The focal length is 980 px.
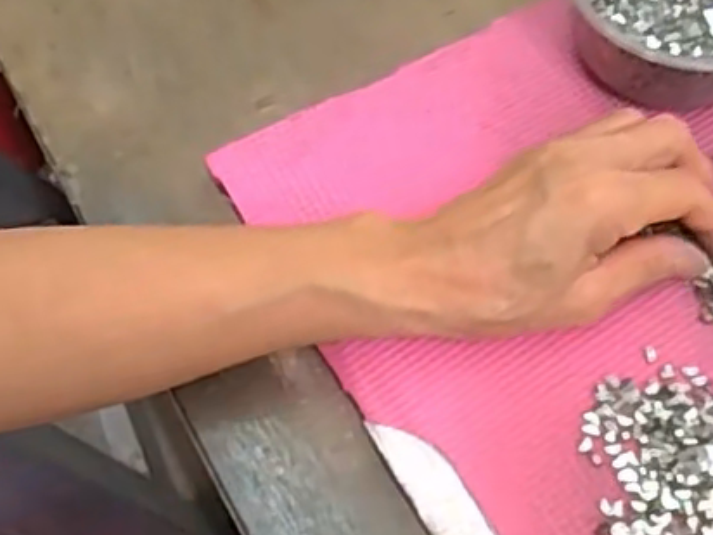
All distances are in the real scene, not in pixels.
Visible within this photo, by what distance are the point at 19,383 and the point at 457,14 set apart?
0.880ft

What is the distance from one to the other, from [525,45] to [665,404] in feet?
0.602

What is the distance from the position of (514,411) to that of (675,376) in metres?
0.066

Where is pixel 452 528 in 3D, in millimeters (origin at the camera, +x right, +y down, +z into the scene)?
(36, 96, 359)

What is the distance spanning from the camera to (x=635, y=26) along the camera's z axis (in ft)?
1.319

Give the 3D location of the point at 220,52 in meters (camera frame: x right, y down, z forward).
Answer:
(-0.064, -0.102, 0.471)

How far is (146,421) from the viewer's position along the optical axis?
42.58 inches

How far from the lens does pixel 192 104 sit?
0.460 meters

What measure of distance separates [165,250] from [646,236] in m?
0.185

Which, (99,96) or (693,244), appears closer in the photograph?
(693,244)

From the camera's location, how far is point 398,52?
463 millimetres

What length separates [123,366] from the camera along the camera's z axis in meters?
0.359

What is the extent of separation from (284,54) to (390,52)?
0.165 feet

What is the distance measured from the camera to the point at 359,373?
38.8 cm

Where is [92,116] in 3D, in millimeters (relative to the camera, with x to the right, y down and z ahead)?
(-120, -69, 458)

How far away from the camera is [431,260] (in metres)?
0.362

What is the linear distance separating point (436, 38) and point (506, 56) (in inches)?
1.41

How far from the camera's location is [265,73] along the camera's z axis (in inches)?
18.25

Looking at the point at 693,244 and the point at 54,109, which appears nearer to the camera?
the point at 693,244

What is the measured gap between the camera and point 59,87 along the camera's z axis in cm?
46.4
